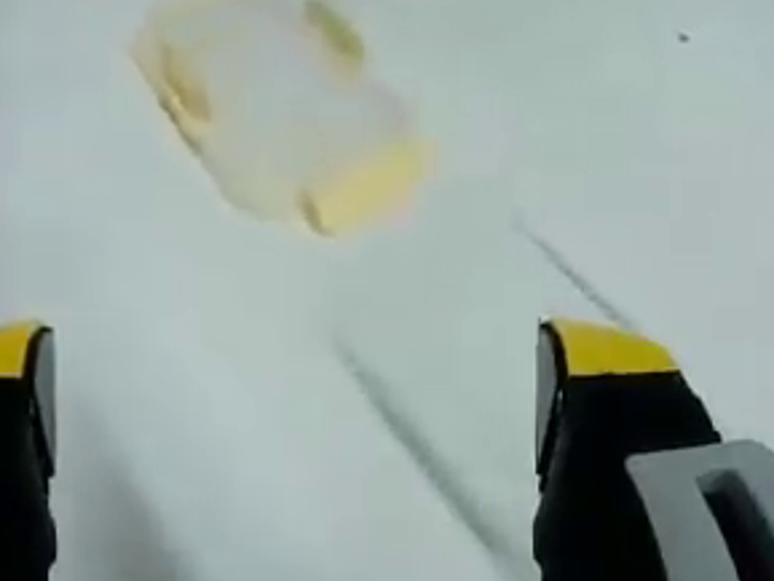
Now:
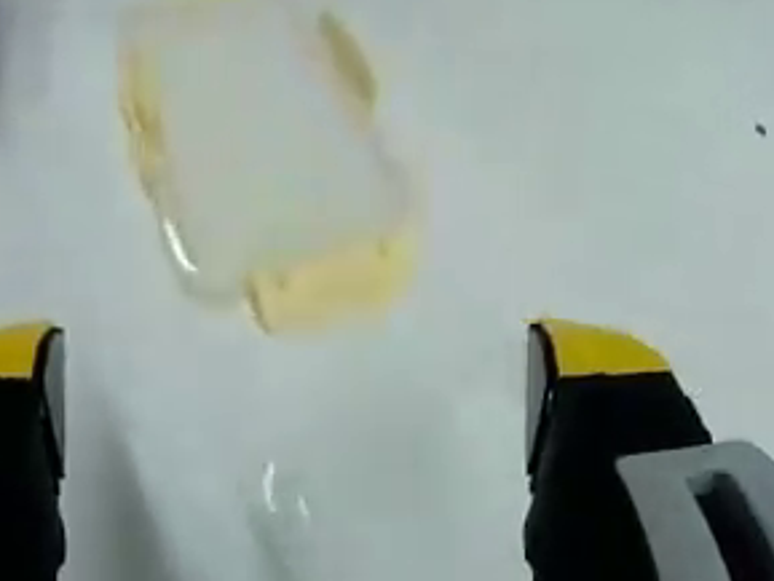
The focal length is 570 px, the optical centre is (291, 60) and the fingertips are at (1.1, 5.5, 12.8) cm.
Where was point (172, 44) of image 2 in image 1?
[193, 40]
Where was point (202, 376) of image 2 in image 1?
[277, 275]
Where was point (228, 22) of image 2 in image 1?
[227, 24]
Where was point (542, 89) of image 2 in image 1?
[499, 35]
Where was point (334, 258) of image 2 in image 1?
[361, 172]
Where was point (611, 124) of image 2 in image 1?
[563, 54]
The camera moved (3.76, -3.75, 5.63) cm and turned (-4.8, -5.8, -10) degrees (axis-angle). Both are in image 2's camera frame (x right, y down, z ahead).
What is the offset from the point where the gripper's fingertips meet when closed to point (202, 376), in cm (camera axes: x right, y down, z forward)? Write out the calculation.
Same point in image 1: (277, 275)
Lens distortion: too large to triangulate
Estimated depth ~ 17.5 cm
Right of the camera ~ -3.1 cm
Down from the camera ~ 11.0 cm
From the fingertips = (right, down, depth) - fingertips = (-3.1, 11.0, 17.5) - (1.1, 5.5, 12.8) = (-4.2, 5.5, 4.7) cm
Between the fingers? no
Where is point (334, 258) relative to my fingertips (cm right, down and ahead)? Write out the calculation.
Same point in image 1: (361, 172)
Lens distortion: small
With the camera's turn undone = (361, 172) rotated by (4.8, 5.8, 10) degrees = (402, 140)
Disparity in y = 140 - 258 = -118 px
Pixels from centre = 140 - 60 = 80 px
Depth = (focal length * move down - pixels from centre * move ahead) / disparity = (570 * (-3.75) - 80 * 5.63) / (-118) = (-2137.5 - 450.4) / (-118) = -2587.9 / (-118) = 21.9 cm
Right of the camera ~ 1.7 cm
Down from the camera ~ 7.9 cm
From the fingertips = (right, down, depth) - fingertips = (1.7, 7.9, 21.9) - (1.1, 5.5, 12.8) = (0.6, 2.4, 9.1) cm
Between the fingers? no
